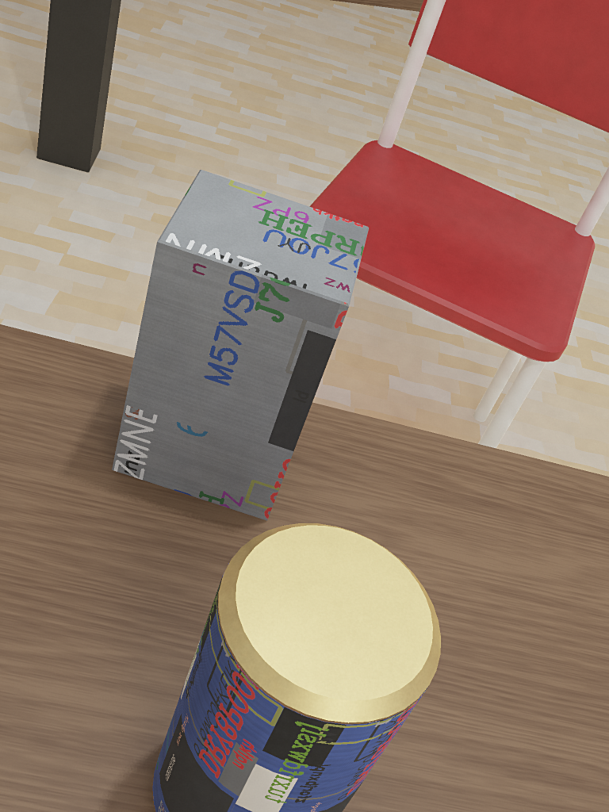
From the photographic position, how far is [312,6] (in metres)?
3.398

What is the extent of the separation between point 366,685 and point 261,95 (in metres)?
2.688

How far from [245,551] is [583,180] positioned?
114.45 inches

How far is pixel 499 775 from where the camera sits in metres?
0.376

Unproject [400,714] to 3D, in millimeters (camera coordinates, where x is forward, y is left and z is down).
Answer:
(251, -26, 83)

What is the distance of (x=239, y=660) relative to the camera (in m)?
0.245

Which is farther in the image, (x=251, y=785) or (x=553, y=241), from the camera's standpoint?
(x=553, y=241)

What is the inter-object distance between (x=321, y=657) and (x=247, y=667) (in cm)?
2.0

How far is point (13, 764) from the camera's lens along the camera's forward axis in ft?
1.075

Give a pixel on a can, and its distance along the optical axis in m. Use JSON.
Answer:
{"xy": [298, 676], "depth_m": 0.243}

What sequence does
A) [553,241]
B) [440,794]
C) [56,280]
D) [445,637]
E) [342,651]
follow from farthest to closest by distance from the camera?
[56,280] > [553,241] > [445,637] > [440,794] > [342,651]

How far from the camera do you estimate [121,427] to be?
0.417 meters

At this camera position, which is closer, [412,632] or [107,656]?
[412,632]

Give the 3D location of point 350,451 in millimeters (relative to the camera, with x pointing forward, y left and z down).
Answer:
(491, -25, 24)

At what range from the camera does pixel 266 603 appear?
256 millimetres

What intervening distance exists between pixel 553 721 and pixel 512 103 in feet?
10.312

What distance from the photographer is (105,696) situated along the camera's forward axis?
355mm

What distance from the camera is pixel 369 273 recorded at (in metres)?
1.352
